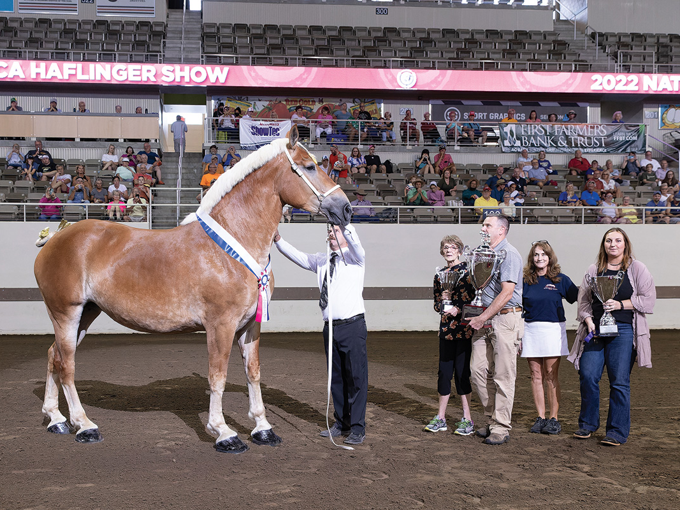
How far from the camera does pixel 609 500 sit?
160 inches

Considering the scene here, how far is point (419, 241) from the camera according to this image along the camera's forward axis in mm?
13116

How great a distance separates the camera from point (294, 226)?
1270 cm

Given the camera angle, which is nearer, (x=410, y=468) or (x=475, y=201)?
(x=410, y=468)

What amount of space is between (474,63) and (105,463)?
2051 centimetres

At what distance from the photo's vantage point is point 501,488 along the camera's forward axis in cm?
428

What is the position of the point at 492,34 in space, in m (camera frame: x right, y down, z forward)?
(6.40, -9.25, 24.85)

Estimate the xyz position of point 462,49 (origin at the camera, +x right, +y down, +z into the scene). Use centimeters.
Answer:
(479, -804, 2321)

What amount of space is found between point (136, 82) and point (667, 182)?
55.3ft

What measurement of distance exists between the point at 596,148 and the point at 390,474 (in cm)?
1618

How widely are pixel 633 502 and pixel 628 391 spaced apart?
149cm

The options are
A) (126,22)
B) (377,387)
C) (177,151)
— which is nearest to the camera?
(377,387)

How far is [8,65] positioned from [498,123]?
15.9 metres

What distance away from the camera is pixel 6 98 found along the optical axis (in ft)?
69.5

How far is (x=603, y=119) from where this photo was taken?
23445 mm

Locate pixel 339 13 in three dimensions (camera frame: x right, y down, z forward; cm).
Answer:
(-3, -1042, 2558)

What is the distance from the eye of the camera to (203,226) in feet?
16.5

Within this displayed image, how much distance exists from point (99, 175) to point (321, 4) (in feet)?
47.6

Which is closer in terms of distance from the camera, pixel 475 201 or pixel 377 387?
pixel 377 387

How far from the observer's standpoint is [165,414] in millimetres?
6262

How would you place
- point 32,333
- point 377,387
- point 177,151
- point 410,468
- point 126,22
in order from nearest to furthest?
point 410,468
point 377,387
point 32,333
point 177,151
point 126,22

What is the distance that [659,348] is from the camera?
432 inches

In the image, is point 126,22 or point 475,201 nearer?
point 475,201
